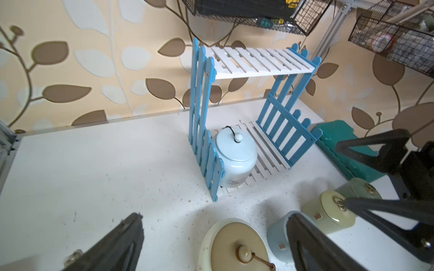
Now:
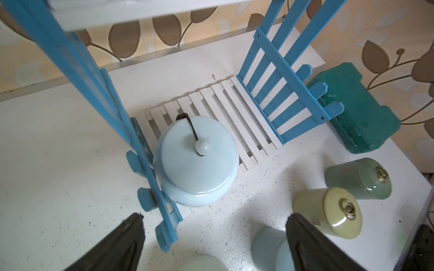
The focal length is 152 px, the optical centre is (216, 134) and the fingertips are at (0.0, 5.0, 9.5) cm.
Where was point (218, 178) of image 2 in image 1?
[245, 155]
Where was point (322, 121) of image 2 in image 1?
[311, 141]
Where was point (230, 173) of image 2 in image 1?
[252, 155]
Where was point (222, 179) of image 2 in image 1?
[248, 156]
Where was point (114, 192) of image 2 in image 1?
[175, 175]
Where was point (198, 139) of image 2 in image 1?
[235, 133]
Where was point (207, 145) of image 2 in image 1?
[241, 135]
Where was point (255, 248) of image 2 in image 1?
[270, 234]
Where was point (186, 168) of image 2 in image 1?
[229, 146]
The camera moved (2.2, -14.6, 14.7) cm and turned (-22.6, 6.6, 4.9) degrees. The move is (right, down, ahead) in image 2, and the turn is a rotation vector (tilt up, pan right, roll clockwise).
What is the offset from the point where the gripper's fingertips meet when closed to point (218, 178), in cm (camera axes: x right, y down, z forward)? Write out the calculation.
Match in image 1: (245, 155)
Lens distortion: small
With the camera's turn undone = (245, 155) rotated by (22.6, -6.6, -4.9) degrees = (227, 92)
Shift in y = 92 - 178 = -86 px
Pixels from centre = 92 - 134 = -42 px
Depth = (focal length * move down - pixels from centre * move ahead) / shift = (152 * (-14.6) - (-42) * 14.7) / (-86) = (-2219.2 - (-617.4)) / (-86) = -1601.8 / (-86) = 18.6 cm
Right of the camera ≈ 0.2 cm
Down from the camera ≈ 5.1 cm
Offset = (right, down, depth) - fingertips = (0.2, 5.1, 18.6) - (0.0, 5.0, 9.5) = (0.2, 0.1, 9.1) cm
Is that point where the fingertips would close? no
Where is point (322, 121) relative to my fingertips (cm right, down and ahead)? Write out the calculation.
Match in image 1: (311, 141)
Lens distortion: small
With the camera's turn undone = (311, 141) rotated by (22.6, -6.6, -4.9) degrees = (291, 73)
Shift in y = 73 - 121 = -48 px
Pixels from centre = 73 - 134 = -61 px
Depth = (focal length * move down - pixels from centre * move ahead) / shift = (152 * (-14.6) - (-61) * 14.7) / (-48) = (-2219.2 - (-896.7)) / (-48) = -1322.5 / (-48) = 27.6 cm
Right of the camera = (x - centre x) * depth / focal length = (322 - 216) * 27.6 / 152 = 19.2 cm
Down from the camera = (y - centre y) * depth / focal length = (121 - 134) * 27.6 / 152 = -2.4 cm
Offset = (right, down, depth) - fingertips = (19.2, -2.4, 27.6) - (0.0, 5.0, 9.5) = (19.2, -7.4, 18.1) cm
Is that point where the fingertips would close? no
